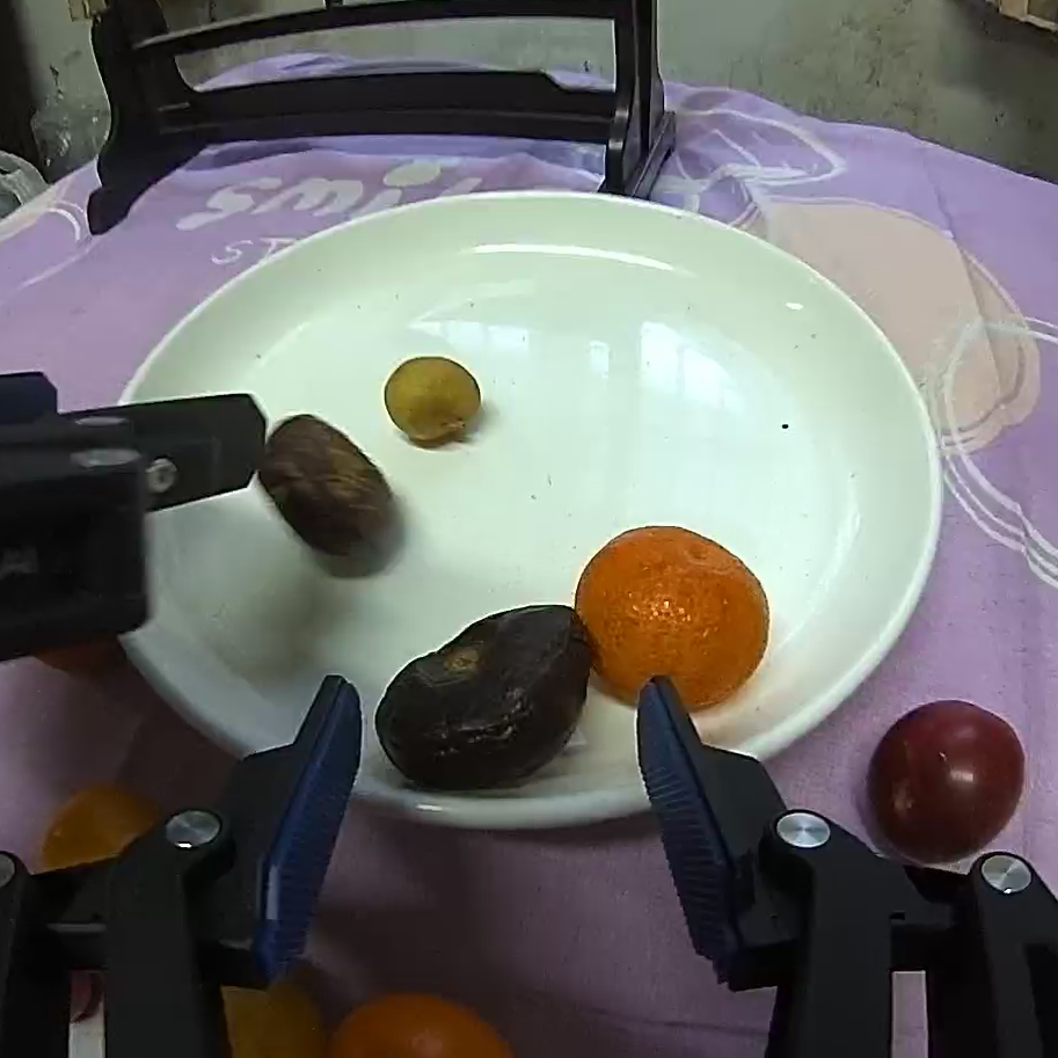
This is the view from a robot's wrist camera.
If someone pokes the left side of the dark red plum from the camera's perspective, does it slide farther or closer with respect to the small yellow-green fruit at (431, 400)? Farther.
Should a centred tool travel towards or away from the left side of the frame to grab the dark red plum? Away from.
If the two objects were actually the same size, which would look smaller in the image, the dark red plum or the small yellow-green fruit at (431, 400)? The small yellow-green fruit.
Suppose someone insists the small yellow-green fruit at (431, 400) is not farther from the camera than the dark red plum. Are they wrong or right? Wrong.
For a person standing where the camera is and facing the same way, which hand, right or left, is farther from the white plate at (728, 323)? Left.
